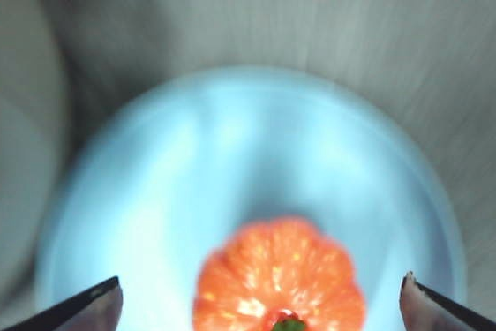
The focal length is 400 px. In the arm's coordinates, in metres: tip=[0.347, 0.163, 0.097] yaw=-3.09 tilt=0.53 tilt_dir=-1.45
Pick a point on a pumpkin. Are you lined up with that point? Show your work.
Pumpkin: pixel (278, 304)
Going straight down, the gripper lands at: (264, 285)
Error right in the picture ≈ 0.006 m
Error up in the picture ≈ -0.007 m
Picture right, in the arm's axes = (cos(yaw), sin(yaw)) = (cos(-3.09), sin(-3.09)) = (-0.999, -0.052)
Picture up, in the arm's axes = (-sin(yaw), cos(yaw)) = (0.052, -0.999)
Move = error right × picture right + error up × picture up = 0.006 × (-0.999, -0.052) + (-0.007) × (0.052, -0.999) = (-0.006, 0.007) m
New position = tip + move = (0.347, 0.163) + (-0.006, 0.007) = (0.341, 0.170) m
Distance to move = √((-0.006)² + 0.007²) = 0.009 m
Lined up (within 0.02 m)? 0.009 < 0.02, so yes
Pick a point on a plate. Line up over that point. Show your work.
Plate: pixel (151, 176)
Going straight down, the gripper lands at: (264, 285)
Error right in the picture ≈ -0.062 m
Error up in the picture ≈ 0.055 m
Picture right, in the arm's axes = (cos(yaw), sin(yaw)) = (cos(-3.09), sin(-3.09)) = (-0.999, -0.052)
Picture up, in the arm's axes = (-sin(yaw), cos(yaw)) = (0.052, -0.999)
Move = error right × picture right + error up × picture up = -0.062 × (-0.999, -0.052) + 0.055 × (0.052, -0.999) = (0.065, -0.052) m
New position = tip + move = (0.347, 0.163) + (0.065, -0.052) = (0.412, 0.111) m
Distance to move = √(0.065² + (-0.052)²) = 0.083 m
Lined up already (within 0.02 m)? 0.083 ≥ 0.02, so no
